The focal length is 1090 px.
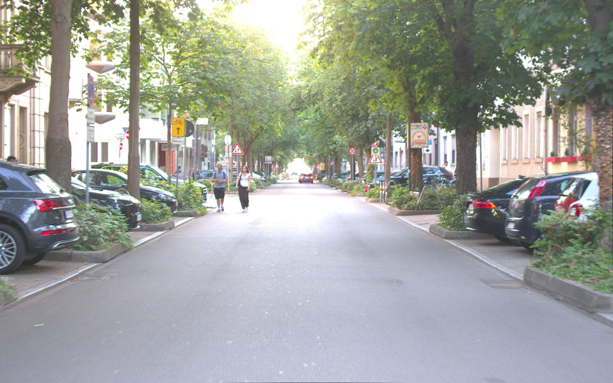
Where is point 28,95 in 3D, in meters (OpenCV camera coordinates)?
(-9.14, -3.04, 36.22)

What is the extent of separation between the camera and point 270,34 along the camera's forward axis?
222ft

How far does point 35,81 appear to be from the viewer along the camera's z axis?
35.4 metres

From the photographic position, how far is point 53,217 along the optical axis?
16123 millimetres

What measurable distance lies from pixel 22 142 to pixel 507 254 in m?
23.3

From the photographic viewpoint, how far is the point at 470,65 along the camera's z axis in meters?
25.7

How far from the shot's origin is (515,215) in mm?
19959

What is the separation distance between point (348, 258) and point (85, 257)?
483 centimetres

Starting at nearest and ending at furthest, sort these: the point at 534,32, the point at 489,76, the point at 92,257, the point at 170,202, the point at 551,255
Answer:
the point at 534,32, the point at 551,255, the point at 92,257, the point at 489,76, the point at 170,202

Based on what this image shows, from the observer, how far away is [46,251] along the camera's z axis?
15.9 meters

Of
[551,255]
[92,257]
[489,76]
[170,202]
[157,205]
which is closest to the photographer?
[551,255]

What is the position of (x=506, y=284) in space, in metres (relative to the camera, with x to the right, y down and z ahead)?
(2.97, 1.42, 16.11)

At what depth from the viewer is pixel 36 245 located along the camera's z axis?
15864mm

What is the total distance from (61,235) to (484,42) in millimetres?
10853

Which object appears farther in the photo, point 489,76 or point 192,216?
point 192,216

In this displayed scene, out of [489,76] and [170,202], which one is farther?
[170,202]

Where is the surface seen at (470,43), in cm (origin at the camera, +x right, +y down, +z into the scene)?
(362, -313, 2394)

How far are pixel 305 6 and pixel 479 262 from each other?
71.6 ft

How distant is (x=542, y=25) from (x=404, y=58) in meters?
9.87

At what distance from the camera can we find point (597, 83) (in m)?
14.2

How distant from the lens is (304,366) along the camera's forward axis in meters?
8.86

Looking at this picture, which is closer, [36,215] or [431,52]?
[36,215]

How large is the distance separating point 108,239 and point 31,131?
820 inches
